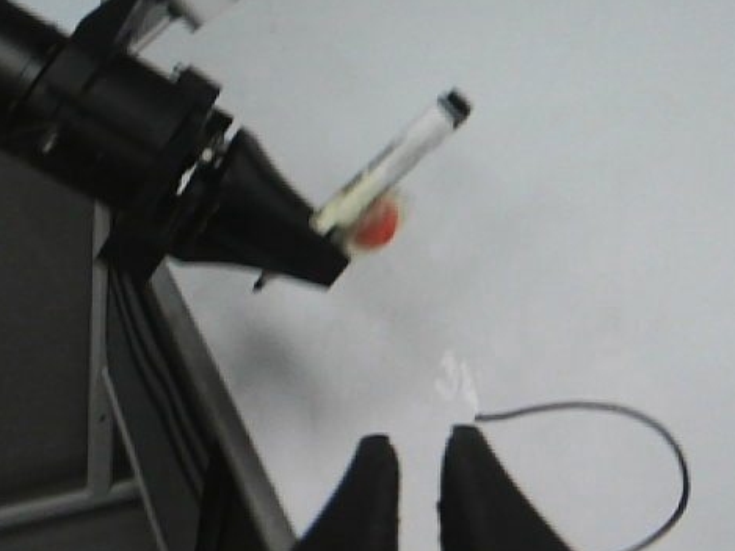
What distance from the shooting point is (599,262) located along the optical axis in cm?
44.3

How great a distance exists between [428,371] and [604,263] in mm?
125

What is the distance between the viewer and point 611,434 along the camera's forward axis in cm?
39.1

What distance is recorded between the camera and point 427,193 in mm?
546

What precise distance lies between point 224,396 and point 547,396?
0.24 m

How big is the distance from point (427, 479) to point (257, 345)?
18.0cm

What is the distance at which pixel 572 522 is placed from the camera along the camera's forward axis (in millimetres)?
384

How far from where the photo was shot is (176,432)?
713 mm

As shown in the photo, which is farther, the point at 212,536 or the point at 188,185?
the point at 212,536

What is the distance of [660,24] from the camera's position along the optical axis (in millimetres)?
500

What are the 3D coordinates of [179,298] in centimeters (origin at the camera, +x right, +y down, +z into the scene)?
(-15.2, 1.8, 63.8)

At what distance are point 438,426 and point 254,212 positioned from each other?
197 millimetres

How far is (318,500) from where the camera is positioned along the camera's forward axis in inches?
18.56

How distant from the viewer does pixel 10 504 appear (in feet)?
4.65

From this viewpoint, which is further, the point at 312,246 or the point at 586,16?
the point at 586,16

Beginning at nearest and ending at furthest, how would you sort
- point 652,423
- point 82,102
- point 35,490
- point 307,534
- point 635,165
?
1. point 307,534
2. point 82,102
3. point 652,423
4. point 635,165
5. point 35,490

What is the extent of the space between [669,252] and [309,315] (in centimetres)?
25.1

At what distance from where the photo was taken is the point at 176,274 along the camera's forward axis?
65.6cm

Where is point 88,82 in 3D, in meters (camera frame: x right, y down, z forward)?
(-0.103, -0.072, 0.296)

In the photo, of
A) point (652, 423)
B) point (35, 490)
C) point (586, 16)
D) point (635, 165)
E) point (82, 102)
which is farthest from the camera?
point (35, 490)

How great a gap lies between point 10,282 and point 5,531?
2.028 feet

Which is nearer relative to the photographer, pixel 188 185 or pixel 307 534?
pixel 307 534

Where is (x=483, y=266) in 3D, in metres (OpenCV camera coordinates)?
(0.075, -0.006, 0.489)
